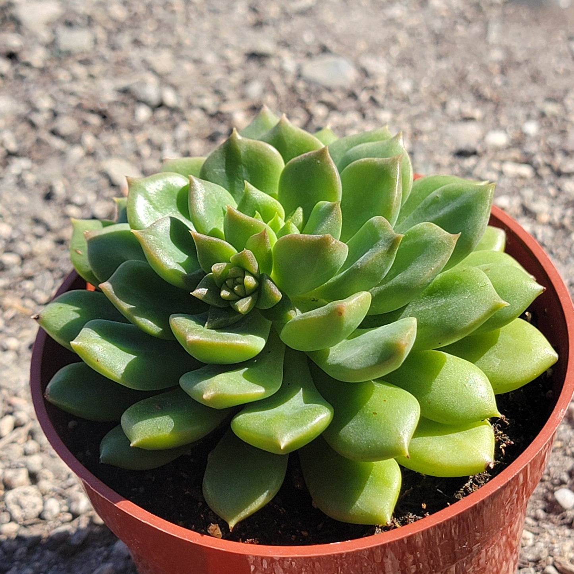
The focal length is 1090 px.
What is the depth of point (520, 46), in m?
0.429
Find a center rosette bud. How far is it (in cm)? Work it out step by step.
Position in the image: (236, 289)
Edge pixels: (204, 302), (268, 277)
Size in the image = √((268 − 204)² + (302 − 277)²) = 69 px
Real size ≈ 1.2 cm
Distance from the camera = focal length × real size / size in the image = 1090 × 1.2 / 69 = 19.0 cm
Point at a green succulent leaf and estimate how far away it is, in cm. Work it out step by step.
Position in the image: (132, 356)
Edge pixels: (74, 339), (198, 366)
Size in the image = √((198 − 74)² + (366 − 339)²) = 127 px
Real size ≈ 2.3 cm
Distance from the camera = focal length × real size / size in the image = 1090 × 2.3 / 127 = 19.7 cm
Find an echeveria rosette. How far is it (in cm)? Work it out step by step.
Position in the image: (296, 322)
Edge pixels: (43, 314), (550, 346)
Size in the image = √((550 − 43)² + (346 − 314)²) = 508 px
Real size ≈ 9.1 cm
Distance from the camera = focal length × real size / size in the image = 1090 × 9.1 / 508 = 19.5 cm
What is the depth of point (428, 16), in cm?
45.4
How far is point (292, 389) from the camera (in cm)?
19.2
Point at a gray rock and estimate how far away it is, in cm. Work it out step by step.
Position in the image: (330, 72)
Edge pixels: (300, 68), (358, 75)
Size in the image = √((358 − 300)² + (75 − 68)²) = 58 px
Real size ≈ 2.2 cm
Distance from the camera = focal length × real size / size in the image = 1090 × 2.2 / 58 = 41.3 cm
